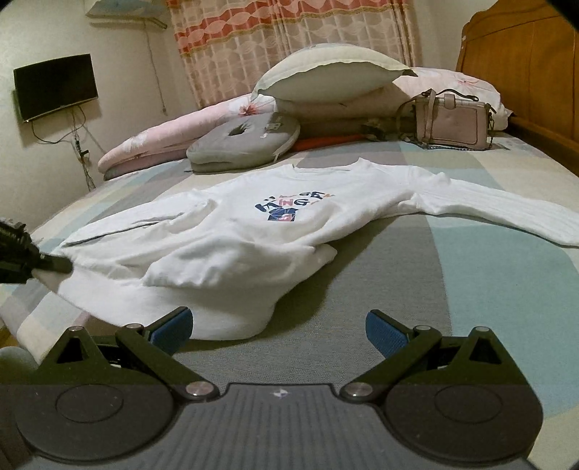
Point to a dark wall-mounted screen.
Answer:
(56,87)

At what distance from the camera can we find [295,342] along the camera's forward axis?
19.3 cm

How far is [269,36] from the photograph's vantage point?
1909mm

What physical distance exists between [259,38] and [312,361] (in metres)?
2.694

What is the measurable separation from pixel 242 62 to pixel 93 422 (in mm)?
2768

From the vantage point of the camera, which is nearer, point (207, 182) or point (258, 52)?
point (207, 182)

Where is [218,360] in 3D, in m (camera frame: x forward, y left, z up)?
(0.191, 0.048, -0.087)

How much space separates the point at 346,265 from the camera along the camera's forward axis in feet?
0.841

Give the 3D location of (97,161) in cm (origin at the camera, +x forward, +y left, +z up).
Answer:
(167.8, 143.2, 67.8)

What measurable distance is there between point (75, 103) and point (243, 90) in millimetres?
1556

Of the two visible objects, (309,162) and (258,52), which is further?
(258,52)

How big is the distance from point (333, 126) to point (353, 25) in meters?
1.856

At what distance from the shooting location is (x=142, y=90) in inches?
79.03

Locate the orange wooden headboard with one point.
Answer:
(518, 54)

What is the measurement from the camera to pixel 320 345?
18.6cm

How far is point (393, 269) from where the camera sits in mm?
235

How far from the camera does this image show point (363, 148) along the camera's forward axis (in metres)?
0.612

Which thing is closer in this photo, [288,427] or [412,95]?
[288,427]

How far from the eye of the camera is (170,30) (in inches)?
79.99
